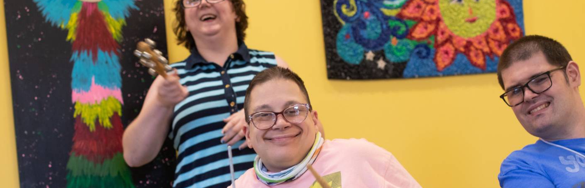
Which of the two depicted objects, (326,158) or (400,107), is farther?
(400,107)

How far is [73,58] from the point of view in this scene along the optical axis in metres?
2.14

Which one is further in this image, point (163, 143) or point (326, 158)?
point (163, 143)

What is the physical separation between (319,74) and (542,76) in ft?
2.90

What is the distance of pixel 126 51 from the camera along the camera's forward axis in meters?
2.18

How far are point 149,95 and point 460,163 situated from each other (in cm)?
109

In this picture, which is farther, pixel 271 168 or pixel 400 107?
pixel 400 107

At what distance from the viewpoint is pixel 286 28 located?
233cm

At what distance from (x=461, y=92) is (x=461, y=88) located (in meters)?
0.01

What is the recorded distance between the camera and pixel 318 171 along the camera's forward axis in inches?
58.3

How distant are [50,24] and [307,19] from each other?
2.62ft

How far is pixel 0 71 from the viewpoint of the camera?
213 cm

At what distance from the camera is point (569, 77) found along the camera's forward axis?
1.61m

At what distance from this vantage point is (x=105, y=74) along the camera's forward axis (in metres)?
2.15

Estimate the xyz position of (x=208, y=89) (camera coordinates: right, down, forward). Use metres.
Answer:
(-0.24, -0.01, 2.04)

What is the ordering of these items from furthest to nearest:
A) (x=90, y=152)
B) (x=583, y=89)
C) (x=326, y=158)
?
1. (x=583, y=89)
2. (x=90, y=152)
3. (x=326, y=158)

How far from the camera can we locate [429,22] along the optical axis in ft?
7.87

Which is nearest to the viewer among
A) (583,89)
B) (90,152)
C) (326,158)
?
(326,158)

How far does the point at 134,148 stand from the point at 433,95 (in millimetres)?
1021

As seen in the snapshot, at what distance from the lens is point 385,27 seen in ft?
7.72

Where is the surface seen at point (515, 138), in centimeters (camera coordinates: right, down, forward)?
(80, 16, 249)

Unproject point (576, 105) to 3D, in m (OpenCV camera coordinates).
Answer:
(0.65, 0.03, 1.60)

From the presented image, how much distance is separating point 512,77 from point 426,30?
807mm
